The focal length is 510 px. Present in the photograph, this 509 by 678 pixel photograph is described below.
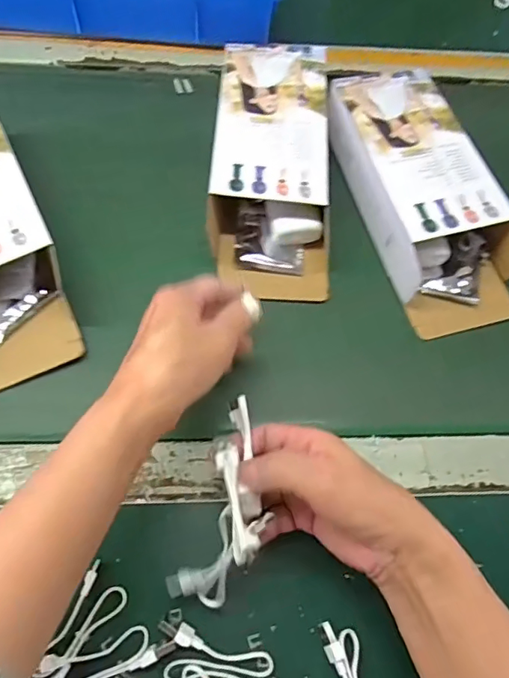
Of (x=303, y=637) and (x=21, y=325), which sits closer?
(x=303, y=637)

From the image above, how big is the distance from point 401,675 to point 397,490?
0.424ft

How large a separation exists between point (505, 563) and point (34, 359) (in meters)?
0.374

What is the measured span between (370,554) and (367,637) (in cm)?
7.9

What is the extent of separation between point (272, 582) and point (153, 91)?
0.481 metres

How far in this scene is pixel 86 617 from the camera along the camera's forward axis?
0.317m

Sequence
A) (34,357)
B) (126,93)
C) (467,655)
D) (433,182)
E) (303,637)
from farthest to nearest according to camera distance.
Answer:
(126,93) → (433,182) → (34,357) → (303,637) → (467,655)

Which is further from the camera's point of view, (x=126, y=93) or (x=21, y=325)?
(x=126, y=93)

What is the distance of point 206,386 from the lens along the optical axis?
0.295 metres

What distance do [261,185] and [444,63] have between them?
31.4 cm

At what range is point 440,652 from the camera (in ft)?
0.916

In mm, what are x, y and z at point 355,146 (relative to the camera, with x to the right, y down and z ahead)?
(92, -175, 466)

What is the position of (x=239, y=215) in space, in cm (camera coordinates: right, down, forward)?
(-1.3, -11.1, 46.2)

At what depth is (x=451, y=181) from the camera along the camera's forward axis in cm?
44.3

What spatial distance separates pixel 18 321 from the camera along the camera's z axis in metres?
0.405

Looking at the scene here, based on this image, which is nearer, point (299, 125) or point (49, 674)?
point (49, 674)

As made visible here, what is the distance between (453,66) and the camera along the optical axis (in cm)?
57.6

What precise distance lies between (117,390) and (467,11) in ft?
2.179

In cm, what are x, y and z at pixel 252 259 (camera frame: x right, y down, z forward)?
(-0.2, -7.0, 44.8)

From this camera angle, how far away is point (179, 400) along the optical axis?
0.283m

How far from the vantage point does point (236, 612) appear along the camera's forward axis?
1.082 feet

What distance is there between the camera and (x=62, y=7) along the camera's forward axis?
0.516 m

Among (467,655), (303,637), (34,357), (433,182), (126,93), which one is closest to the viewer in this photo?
(467,655)
